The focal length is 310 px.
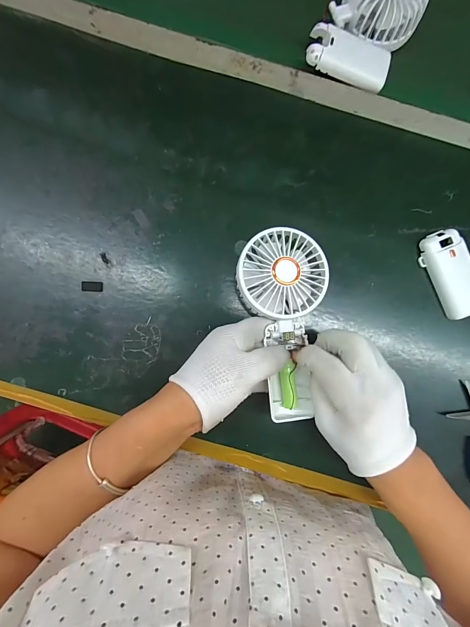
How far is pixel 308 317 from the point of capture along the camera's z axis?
13.25 inches

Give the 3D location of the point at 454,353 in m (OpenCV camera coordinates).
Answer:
(0.239, 0.043, 0.333)

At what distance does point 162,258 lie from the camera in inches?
13.26

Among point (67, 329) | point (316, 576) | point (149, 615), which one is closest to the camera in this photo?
point (149, 615)

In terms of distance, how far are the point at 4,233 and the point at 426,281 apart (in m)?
0.465

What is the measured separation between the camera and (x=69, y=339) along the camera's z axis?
13.04 inches

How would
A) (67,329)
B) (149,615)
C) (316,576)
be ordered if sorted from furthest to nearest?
1. (67,329)
2. (316,576)
3. (149,615)

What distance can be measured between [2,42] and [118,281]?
287mm

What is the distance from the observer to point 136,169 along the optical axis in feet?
1.109

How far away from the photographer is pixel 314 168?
0.338 m

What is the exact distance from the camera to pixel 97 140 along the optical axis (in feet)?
1.106

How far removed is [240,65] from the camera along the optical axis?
346 mm

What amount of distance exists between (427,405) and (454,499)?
0.088 meters

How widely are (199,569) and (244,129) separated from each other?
0.391 metres

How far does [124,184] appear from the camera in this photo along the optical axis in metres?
0.338

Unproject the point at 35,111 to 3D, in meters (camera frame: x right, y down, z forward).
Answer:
(-0.218, -0.221, 0.336)

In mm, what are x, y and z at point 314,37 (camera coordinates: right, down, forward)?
(86, -300, 333)

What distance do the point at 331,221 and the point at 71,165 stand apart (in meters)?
0.294

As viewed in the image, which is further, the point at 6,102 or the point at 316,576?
the point at 6,102

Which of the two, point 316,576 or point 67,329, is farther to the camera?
point 67,329

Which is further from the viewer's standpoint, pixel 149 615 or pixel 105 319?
pixel 105 319

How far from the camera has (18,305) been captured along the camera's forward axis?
13.12 inches

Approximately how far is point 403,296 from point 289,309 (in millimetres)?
143
